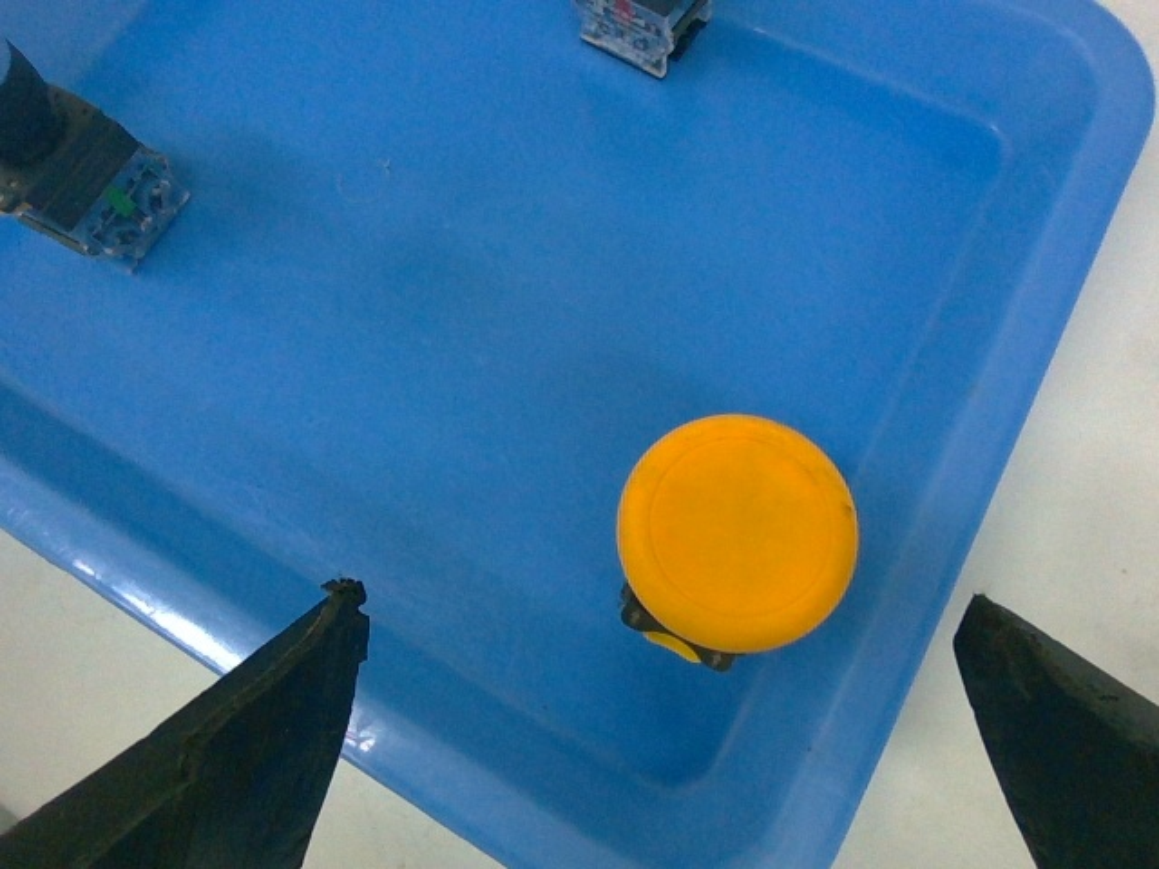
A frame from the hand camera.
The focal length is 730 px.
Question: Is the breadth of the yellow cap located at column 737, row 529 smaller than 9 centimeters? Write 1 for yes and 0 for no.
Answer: 1

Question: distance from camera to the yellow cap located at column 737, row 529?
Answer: Roughly 0.115 meters.

